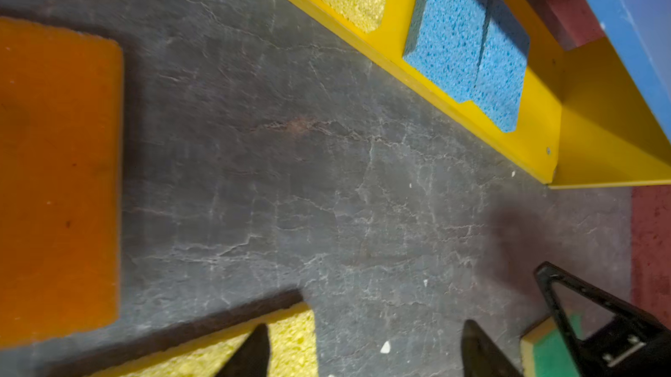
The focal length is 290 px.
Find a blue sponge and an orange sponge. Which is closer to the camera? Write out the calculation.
Blue sponge: pixel (443, 43), depth ≈ 24.6 cm
Orange sponge: pixel (42, 76), depth ≈ 11.3 cm
Depths: 11.3 < 24.6
Answer: orange sponge
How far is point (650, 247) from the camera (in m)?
0.603
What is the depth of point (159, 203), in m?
0.148
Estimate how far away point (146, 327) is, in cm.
14.1
